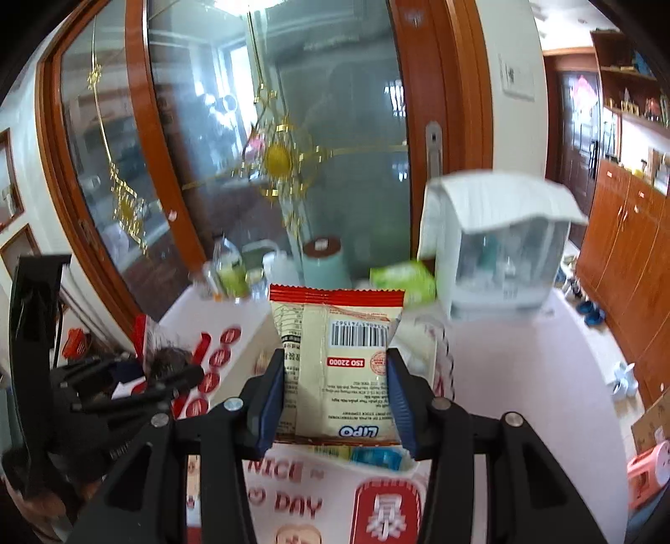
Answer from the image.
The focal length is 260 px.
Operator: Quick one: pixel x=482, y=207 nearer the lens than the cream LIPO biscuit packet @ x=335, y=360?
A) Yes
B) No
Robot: B
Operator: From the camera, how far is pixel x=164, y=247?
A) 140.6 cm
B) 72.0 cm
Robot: A
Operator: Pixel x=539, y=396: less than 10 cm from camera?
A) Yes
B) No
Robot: B
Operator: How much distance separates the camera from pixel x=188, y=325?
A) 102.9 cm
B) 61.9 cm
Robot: B
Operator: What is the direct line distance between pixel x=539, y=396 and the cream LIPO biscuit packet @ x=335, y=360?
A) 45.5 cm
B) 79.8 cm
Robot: A
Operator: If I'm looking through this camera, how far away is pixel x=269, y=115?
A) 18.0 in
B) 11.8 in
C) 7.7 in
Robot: A
